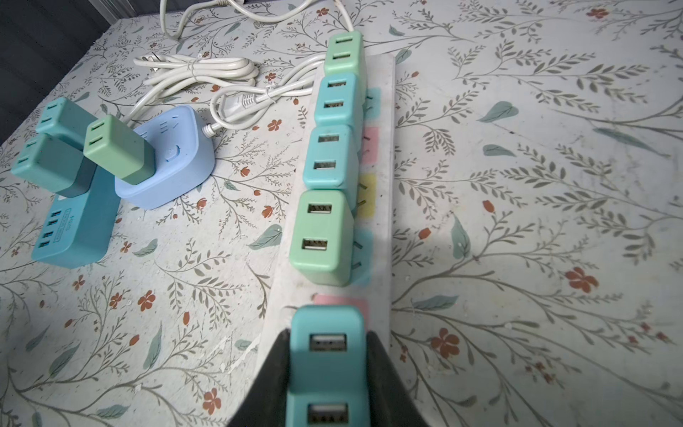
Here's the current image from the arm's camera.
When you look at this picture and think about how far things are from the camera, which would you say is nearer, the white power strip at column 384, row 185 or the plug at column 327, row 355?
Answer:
plug
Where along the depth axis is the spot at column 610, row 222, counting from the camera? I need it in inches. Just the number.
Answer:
6.1
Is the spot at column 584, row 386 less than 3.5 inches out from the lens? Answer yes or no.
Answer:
no
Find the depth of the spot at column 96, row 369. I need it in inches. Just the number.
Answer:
7.8
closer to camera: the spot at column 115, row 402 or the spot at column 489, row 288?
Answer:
spot at column 489, row 288
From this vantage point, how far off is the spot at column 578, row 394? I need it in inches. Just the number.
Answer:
5.0
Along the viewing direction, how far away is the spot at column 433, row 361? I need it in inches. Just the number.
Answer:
5.8
